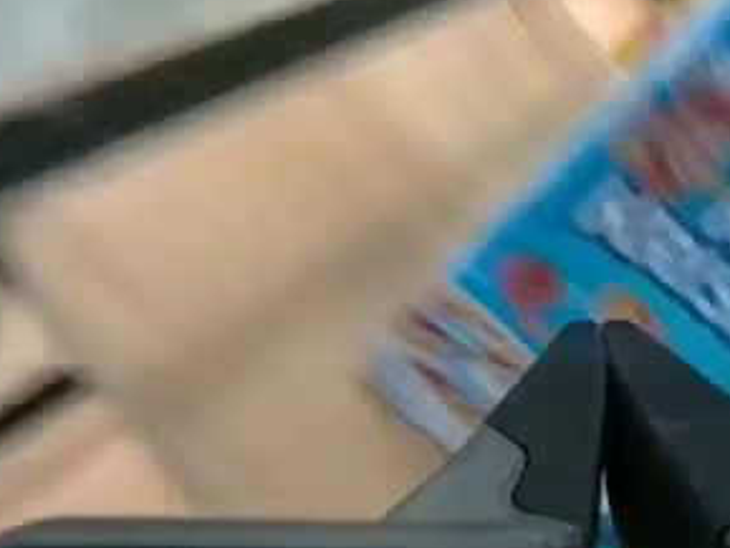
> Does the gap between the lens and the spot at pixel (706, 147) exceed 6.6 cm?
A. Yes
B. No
A.
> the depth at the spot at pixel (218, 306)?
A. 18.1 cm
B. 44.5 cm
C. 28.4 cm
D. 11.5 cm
A.
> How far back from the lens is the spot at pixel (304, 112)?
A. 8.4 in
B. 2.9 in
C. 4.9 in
A.
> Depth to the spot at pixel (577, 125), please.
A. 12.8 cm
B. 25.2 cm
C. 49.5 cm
B.
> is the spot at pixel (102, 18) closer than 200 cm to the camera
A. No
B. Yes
B.
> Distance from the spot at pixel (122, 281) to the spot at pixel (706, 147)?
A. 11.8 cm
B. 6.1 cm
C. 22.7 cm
A.
